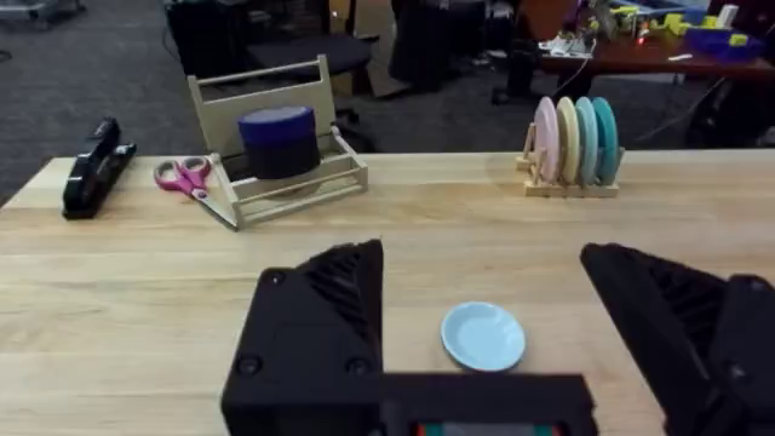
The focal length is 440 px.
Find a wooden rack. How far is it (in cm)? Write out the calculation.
Pixel: (265, 212)
Edges: (212, 153), (335, 116)
Size in the image = √((335 − 212)² + (153 − 116)²) = 128 px
Actual size ≈ 18.1 cm
Distance = focal length × actual size ÷ size in the image = 440 × 18.1 ÷ 128 = 62.2 cm
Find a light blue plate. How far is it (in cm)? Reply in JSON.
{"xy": [483, 336], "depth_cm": 42.9}
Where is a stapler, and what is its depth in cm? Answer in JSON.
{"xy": [98, 167], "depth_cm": 62.1}
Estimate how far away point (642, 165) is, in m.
0.680
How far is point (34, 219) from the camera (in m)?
0.577
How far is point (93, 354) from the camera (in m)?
0.420
